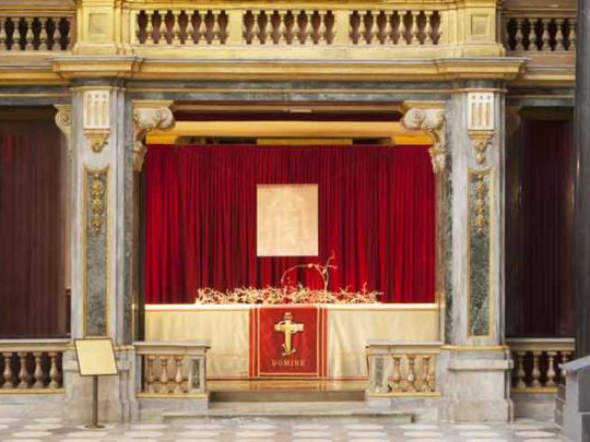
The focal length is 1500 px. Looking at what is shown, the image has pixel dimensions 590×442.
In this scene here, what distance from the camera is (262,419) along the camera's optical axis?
15.1m

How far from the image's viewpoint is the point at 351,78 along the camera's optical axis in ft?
50.1

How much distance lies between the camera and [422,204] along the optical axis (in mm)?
18957

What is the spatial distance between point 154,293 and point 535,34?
19.1ft

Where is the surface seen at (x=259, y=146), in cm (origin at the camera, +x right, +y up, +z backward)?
(-45, 93, -1883)

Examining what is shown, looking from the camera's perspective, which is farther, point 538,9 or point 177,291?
point 177,291

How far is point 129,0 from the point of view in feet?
50.0

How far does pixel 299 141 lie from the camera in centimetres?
1900

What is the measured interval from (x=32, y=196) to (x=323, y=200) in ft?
14.0

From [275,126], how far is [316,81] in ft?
9.91

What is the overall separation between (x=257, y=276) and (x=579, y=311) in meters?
5.76

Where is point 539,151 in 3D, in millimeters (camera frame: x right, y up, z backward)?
(2637, 755, -16178)

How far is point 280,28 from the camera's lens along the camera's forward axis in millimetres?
15422

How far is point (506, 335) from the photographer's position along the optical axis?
627 inches

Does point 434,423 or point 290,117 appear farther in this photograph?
point 290,117

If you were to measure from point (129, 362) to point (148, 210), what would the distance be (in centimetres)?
385

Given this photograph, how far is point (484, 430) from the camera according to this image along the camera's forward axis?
14488mm

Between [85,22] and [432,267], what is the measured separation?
19.7 ft

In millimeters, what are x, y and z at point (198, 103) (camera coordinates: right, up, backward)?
(-1000, 1221, -15490)

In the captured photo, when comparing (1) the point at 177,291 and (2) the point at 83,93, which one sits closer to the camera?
(2) the point at 83,93

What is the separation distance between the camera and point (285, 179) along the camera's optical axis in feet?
62.0
